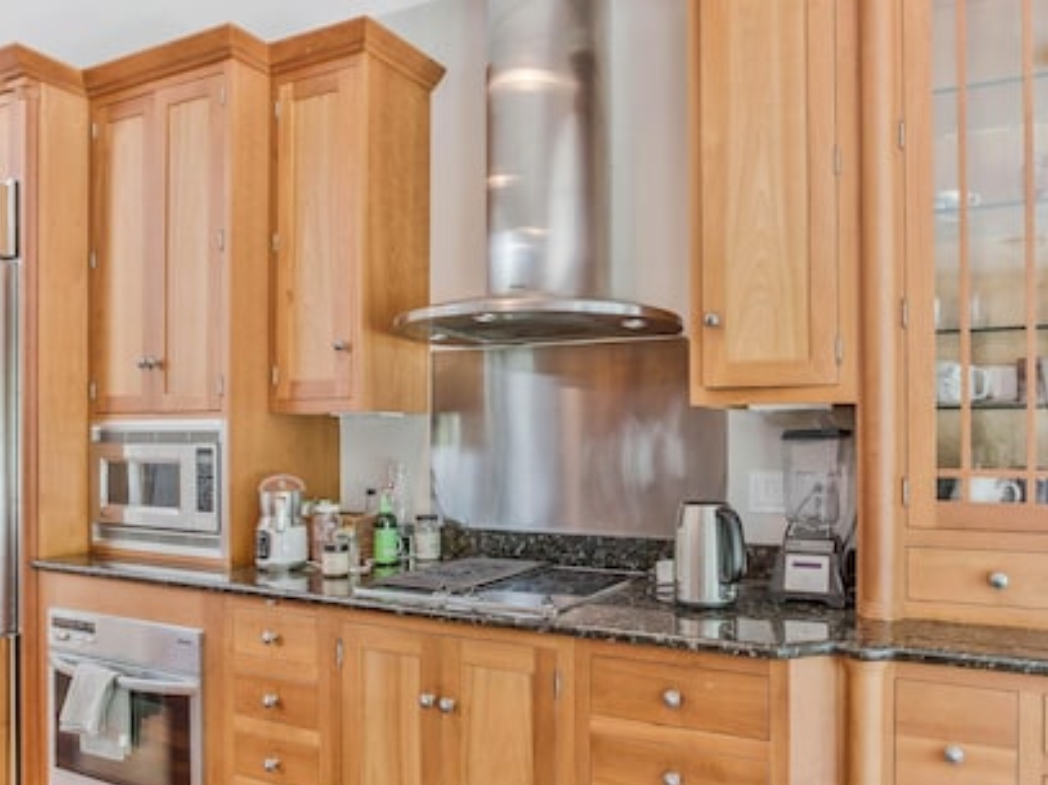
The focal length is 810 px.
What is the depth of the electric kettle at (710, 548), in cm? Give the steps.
Endpoints: (710, 501), (710, 608)
True size ~ 25.3 cm
Size in pixels = 608 - 501 = 107 px
Depth = focal length * true size / size in pixels = 810 * 25.3 / 107 = 191.5 cm
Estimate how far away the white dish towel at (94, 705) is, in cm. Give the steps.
Endpoints: (94, 663), (94, 756)
True size ~ 27.8 cm
Size in pixels = 756 - 663 = 93 px
Depth = focal length * true size / size in pixels = 810 * 27.8 / 93 = 242.1 cm
